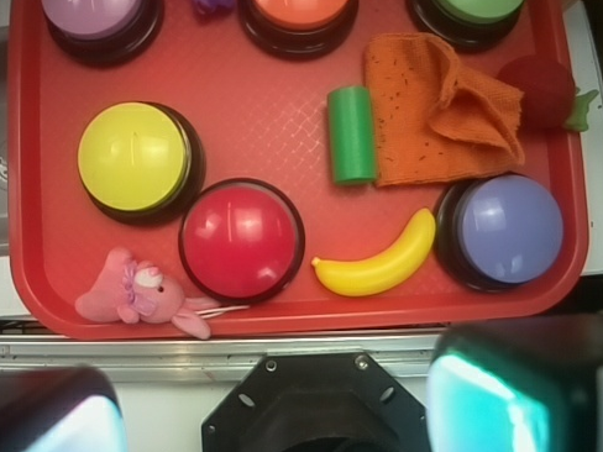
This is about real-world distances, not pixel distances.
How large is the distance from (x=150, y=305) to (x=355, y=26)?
0.809 feet

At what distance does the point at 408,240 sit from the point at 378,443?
0.13 meters

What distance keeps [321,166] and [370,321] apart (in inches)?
4.48

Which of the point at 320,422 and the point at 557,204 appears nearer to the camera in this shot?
the point at 320,422

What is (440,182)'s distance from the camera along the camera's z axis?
0.966 ft

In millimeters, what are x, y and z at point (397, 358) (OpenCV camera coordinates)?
(67, 92, 281)

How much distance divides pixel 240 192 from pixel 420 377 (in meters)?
0.18

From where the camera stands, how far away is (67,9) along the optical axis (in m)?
0.26

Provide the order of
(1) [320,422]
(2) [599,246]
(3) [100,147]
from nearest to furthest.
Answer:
(1) [320,422] < (3) [100,147] < (2) [599,246]

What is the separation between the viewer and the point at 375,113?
0.938ft

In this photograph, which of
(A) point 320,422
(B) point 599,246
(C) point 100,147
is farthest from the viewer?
(B) point 599,246

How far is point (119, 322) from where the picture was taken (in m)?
0.27

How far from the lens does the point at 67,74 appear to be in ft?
0.95

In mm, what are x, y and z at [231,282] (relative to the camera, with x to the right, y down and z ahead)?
(-45, 36, 262)

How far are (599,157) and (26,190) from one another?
42.8 cm

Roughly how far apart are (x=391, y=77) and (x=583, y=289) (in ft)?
0.71

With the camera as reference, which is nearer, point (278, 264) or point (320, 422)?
point (320, 422)

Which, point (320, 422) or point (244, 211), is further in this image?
point (244, 211)

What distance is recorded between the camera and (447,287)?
0.953ft

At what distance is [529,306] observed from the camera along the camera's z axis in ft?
0.93

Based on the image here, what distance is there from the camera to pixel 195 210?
0.27 meters

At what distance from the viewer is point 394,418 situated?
25.8 cm

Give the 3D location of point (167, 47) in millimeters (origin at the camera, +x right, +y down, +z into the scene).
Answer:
(-97, -131, 294)
